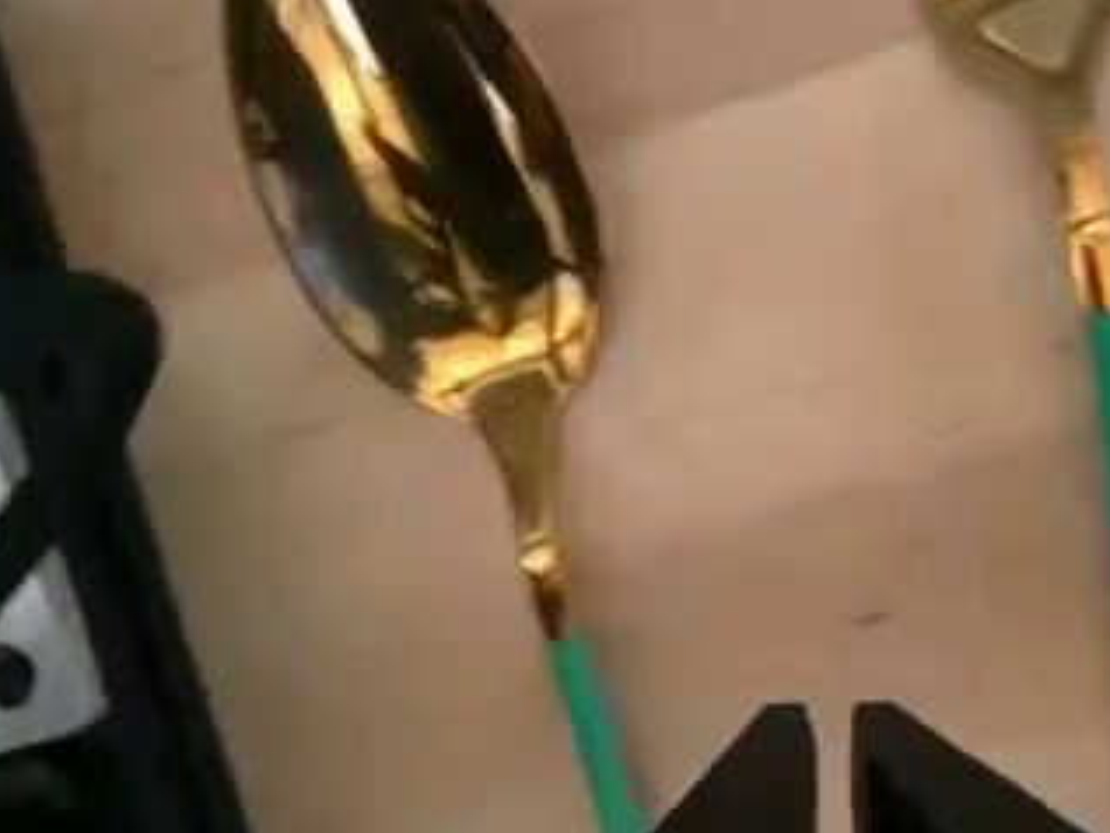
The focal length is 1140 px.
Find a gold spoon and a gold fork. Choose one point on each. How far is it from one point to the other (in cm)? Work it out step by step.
Gold spoon: pixel (425, 236), depth ≈ 15.0 cm
Gold fork: pixel (1076, 159), depth ≈ 14.1 cm
Difference in the image plane ≈ 8.4 cm
Depth difference = 15.0 - 14.1 = 0.9 cm
Total distance = sqrt(difference in the image plane^2 + depth difference^2) = sqrt(8.4^2 + 0.9^2) = 8.4 cm
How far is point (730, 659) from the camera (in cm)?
17.0
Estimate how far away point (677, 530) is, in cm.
16.8
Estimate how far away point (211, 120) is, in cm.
17.1
